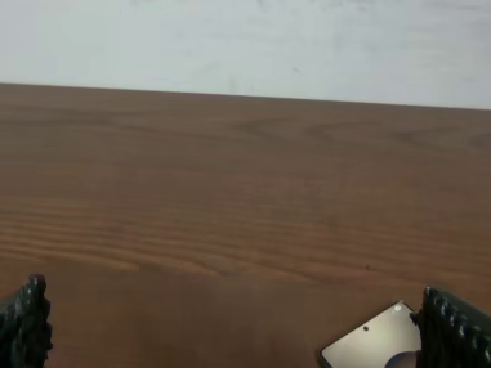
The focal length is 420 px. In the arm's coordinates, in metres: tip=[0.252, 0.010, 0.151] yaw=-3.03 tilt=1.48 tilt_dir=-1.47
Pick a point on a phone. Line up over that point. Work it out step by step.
Phone: pixel (366, 362)
Going straight down, the gripper lands: below the image
Gap right in the image ~ 0.082 m
Gap up in the image ~ 0.090 m
Image right, in the arm's axes = (cos(yaw), sin(yaw)) = (cos(-3.03), sin(-3.03)) = (-0.994, -0.111)
Image up, in the arm's axes = (-sin(yaw), cos(yaw)) = (0.111, -0.994)
Move = gap right * image right + gap up * image up = 0.082 * (-0.994, -0.111) + 0.090 * (0.111, -0.994) = (-0.072, -0.099) m
Target = tip + move = (0.252, 0.010) + (-0.072, -0.099) = (0.180, -0.089) m
Distance to move = sqrt((-0.072)**2 + (-0.099)**2) = 0.122 m
Lined up before moving (within 0.02 m)? 0.122 >= 0.02, so no
